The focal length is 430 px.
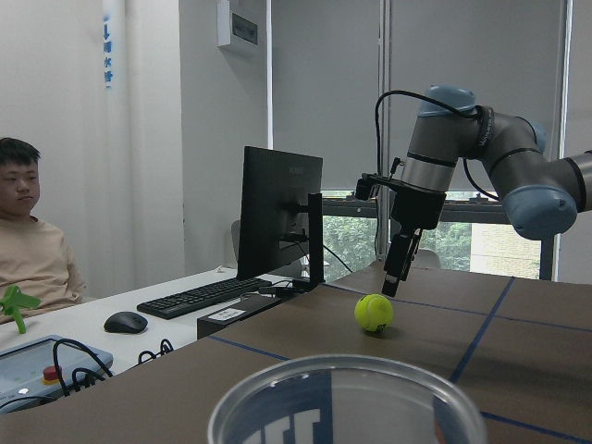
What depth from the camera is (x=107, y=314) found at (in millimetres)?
1179

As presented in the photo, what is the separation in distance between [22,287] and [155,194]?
948mm

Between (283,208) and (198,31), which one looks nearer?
(283,208)

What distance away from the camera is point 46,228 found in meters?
1.67

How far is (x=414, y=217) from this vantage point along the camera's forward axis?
627 mm

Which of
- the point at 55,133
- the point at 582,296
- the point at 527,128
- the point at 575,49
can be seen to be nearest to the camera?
the point at 527,128

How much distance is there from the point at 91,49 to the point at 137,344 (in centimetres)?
192.5

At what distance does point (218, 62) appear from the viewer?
2435mm

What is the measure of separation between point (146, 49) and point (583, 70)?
214.2 cm

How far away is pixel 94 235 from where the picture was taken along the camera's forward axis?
2.40 m

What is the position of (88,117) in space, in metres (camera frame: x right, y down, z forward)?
(-1.121, -0.572, 2.315)

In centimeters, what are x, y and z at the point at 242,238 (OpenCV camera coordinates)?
(-12.3, 3.3, 99.0)

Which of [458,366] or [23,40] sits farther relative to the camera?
[23,40]

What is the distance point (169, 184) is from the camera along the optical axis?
228.4 cm

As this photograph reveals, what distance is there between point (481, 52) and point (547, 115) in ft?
1.54

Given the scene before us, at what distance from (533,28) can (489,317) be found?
6.269 ft

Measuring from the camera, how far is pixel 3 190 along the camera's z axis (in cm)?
149.6

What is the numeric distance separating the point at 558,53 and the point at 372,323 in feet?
6.66

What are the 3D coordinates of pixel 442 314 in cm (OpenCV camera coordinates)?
(29.8, 18.4, 87.3)

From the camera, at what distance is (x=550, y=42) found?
2106 millimetres

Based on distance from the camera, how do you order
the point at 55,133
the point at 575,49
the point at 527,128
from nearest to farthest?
the point at 527,128 < the point at 575,49 < the point at 55,133

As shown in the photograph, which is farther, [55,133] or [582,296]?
[55,133]

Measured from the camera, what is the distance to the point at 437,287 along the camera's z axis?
108.3cm
